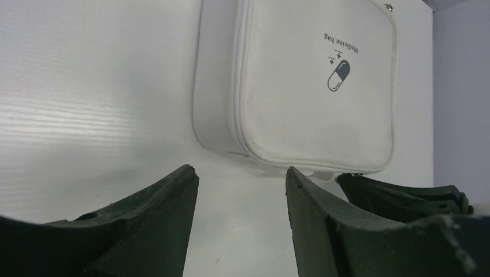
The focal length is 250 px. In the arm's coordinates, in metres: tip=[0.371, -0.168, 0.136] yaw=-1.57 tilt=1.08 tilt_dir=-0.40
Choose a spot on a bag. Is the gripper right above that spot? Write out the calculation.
Bag: at (294, 83)
Spot straight below the gripper: (170, 163)
Offset right in the picture ≈ 0.085 m
Offset up in the picture ≈ 0.075 m
Picture right, in the arm's axes = (cos(yaw), sin(yaw)) = (cos(-1.57), sin(-1.57)) = (0.001, -1.000)
Picture up, in the arm's axes = (-sin(yaw), cos(yaw)) = (1.000, 0.001)
Move = offset right · picture right + offset up · picture up = 0.085 · (0.001, -1.000) + 0.075 · (1.000, 0.001) = (0.075, -0.085) m
New position = tip + move = (0.371, -0.168) + (0.075, -0.085) = (0.446, -0.253) m
Length of the move = √(0.075² + (-0.085)²) = 0.113 m
Lined up (within 0.02 m)? 0.113 ≥ 0.02, so no
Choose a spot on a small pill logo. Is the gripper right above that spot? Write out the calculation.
Small pill logo: at (342, 69)
Spot straight below the gripper: (170, 163)
Offset right in the picture ≈ 0.156 m
Offset up in the picture ≈ 0.103 m
Picture right, in the arm's axes = (cos(yaw), sin(yaw)) = (cos(-1.57), sin(-1.57)) = (0.001, -1.000)
Picture up, in the arm's axes = (-sin(yaw), cos(yaw)) = (1.000, 0.001)
Move = offset right · picture right + offset up · picture up = 0.156 · (0.001, -1.000) + 0.103 · (1.000, 0.001) = (0.103, -0.156) m
New position = tip + move = (0.371, -0.168) + (0.103, -0.156) = (0.474, -0.324) m
Length of the move = √(0.103² + (-0.156)²) = 0.187 m
Lined up (within 0.02 m)? 0.187 ≥ 0.02, so no
